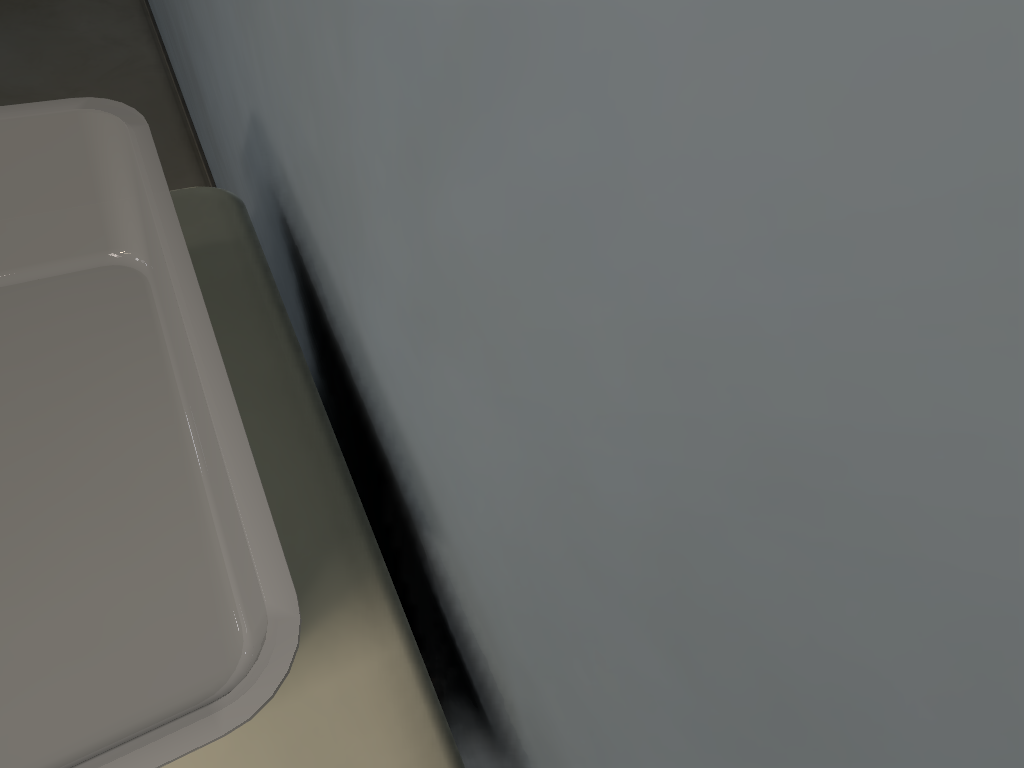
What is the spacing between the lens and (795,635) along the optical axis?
0.284ft

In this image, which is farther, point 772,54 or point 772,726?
point 772,726

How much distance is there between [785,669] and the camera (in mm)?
91

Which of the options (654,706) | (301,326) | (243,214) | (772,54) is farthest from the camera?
(301,326)

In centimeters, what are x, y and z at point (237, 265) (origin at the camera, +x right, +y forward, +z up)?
(-18.7, 41.7, 8.1)

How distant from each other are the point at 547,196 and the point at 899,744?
0.312ft

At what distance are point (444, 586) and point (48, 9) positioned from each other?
259.3 cm

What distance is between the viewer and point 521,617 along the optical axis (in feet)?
0.699

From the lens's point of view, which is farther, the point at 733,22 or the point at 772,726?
the point at 772,726

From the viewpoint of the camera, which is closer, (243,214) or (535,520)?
(535,520)

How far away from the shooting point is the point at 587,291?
4.26 inches

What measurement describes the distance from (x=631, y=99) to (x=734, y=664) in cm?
9.0

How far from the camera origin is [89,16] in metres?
2.014

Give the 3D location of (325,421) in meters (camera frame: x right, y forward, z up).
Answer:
(-0.113, 0.370, -0.023)

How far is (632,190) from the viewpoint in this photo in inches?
3.49

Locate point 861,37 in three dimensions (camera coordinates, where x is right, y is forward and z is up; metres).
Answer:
(0.031, 0.054, 0.031)

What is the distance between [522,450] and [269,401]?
0.825ft

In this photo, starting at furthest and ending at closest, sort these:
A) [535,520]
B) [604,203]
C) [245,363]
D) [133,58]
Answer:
[133,58] > [245,363] > [535,520] > [604,203]

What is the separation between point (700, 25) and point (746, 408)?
0.046 meters

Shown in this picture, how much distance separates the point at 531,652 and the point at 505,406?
0.103m

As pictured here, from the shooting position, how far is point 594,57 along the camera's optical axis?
8.7 centimetres

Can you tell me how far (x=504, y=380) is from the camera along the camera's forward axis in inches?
6.22

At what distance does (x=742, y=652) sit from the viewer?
0.326ft
